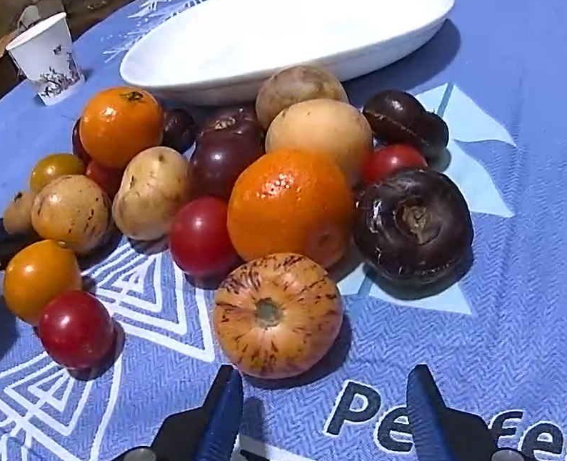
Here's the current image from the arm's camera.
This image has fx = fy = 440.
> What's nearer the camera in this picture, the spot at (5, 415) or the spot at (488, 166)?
spot at (5, 415)
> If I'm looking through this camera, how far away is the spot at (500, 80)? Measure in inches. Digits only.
9.5
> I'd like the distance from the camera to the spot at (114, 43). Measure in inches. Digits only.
20.4
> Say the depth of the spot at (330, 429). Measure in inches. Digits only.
4.9
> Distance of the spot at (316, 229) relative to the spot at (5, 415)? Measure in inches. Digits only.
6.2
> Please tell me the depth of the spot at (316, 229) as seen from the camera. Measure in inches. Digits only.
5.7
